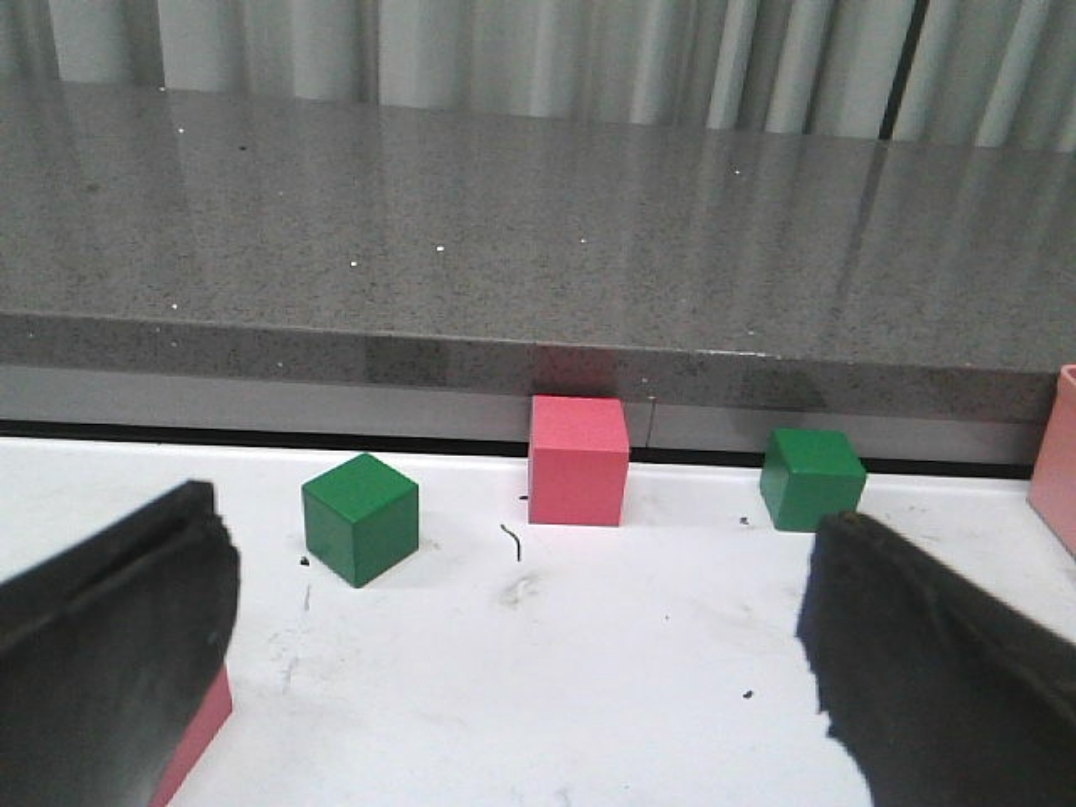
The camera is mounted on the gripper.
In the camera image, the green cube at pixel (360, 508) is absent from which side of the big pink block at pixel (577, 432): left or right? right
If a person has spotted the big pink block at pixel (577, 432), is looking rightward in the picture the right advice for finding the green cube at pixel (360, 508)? no
